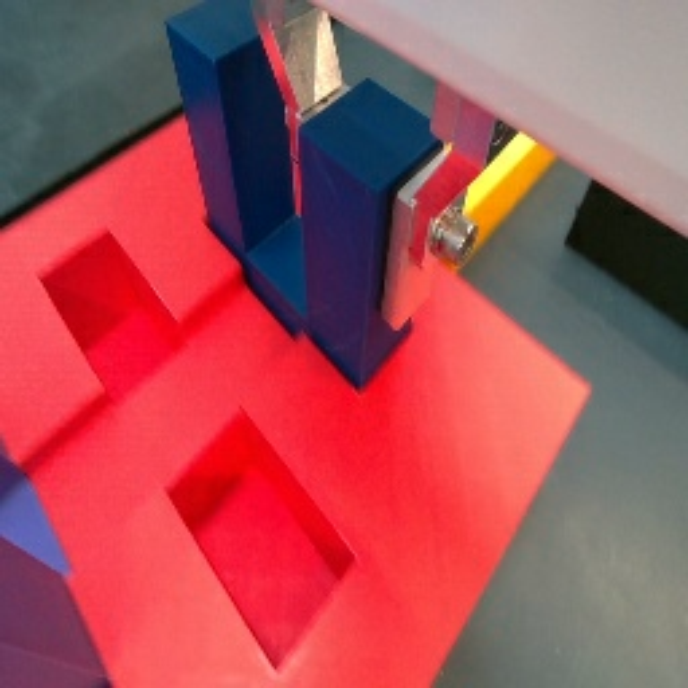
**Question:** Estimate the camera's range to the board located at x=455, y=431. A rough figure will do.
**Answer:** 15 centimeters

**Question:** what depth is the surface at x=627, y=393 at
A rough figure will do.
**Answer:** 22 centimeters

**Question:** How far off is the surface at x=219, y=95 from whoever took this picture? A rough figure will do.
**Answer:** 14 centimeters

**Question:** Check which of the surface at x=245, y=571 and the surface at x=186, y=235 is farther from the camera.
**Answer:** The surface at x=186, y=235

**Question:** So how far away from us is the surface at x=385, y=146 in this picture? A rough figure will do.
**Answer:** 12 centimeters

**Question:** Give me the depth of the surface at x=614, y=490. A rough figure will do.
**Answer:** 20 centimeters

**Question:** I want to know how far the surface at x=407, y=530 is from the camera. A rough figure will do.
**Answer:** 14 centimeters

